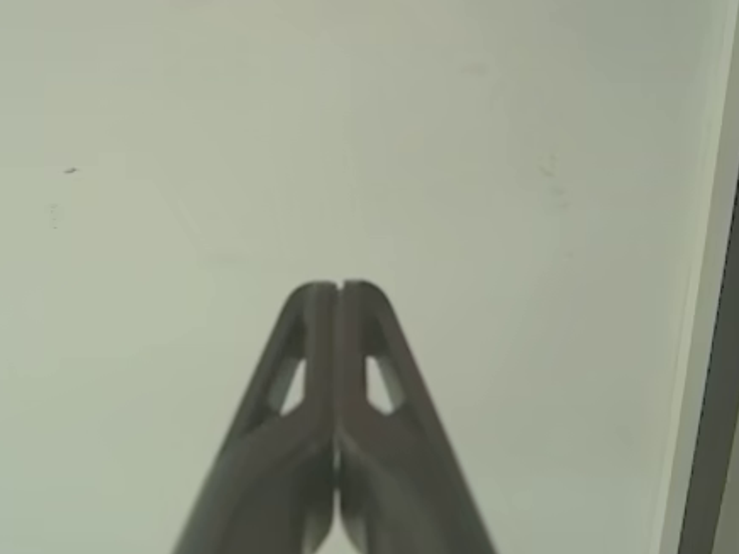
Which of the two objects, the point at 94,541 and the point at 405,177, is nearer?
the point at 405,177

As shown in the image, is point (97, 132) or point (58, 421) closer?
point (97, 132)

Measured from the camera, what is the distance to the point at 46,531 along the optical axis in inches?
30.44

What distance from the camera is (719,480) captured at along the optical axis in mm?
848

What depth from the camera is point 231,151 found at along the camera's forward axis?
2.125ft

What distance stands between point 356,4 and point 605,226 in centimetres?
28.4

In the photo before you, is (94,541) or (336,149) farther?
(94,541)

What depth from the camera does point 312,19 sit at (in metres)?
0.615

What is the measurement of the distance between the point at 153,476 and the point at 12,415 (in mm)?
135

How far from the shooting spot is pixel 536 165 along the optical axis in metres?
0.685

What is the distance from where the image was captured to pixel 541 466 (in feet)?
2.686

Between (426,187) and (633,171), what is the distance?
6.96 inches

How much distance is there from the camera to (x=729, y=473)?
84.7cm

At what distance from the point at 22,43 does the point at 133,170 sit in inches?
4.64

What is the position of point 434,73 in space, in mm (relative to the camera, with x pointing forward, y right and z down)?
(642, 50, -159)

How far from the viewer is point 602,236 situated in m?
0.720

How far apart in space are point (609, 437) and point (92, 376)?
490 millimetres

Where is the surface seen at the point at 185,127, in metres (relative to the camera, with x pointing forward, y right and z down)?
(0.635, -0.140, -0.115)

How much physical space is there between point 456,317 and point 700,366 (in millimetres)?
244

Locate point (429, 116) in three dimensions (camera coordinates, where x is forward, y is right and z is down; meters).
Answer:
(0.656, 0.048, -0.129)

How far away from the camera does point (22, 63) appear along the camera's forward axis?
60.0cm
